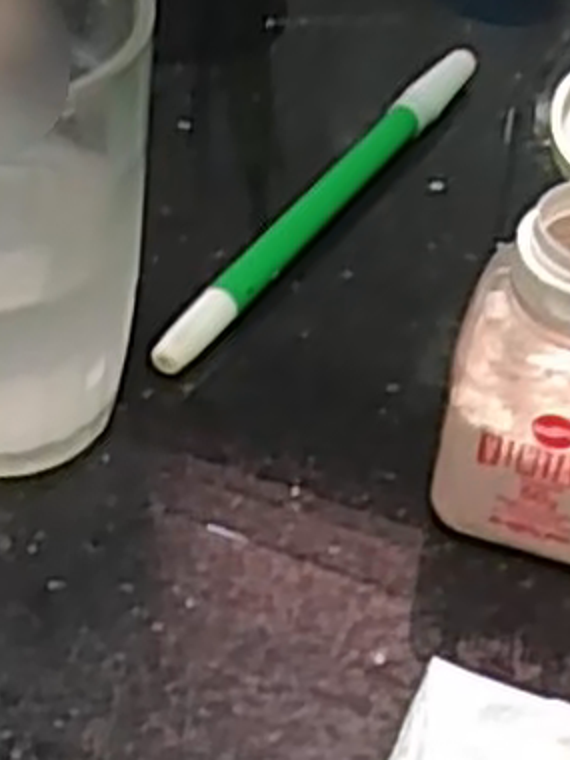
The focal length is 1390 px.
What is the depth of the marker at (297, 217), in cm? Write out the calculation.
Opposite edges: (473, 51), (156, 368)
Real size parallel to the image plane ~ 11.1 cm
Size in the image = sqrt((473 - 156)**2 + (368 - 51)**2) = 448 px
Depth = focal length * real size / size in the image = 1390 * 11.1 / 448 = 34.4 cm
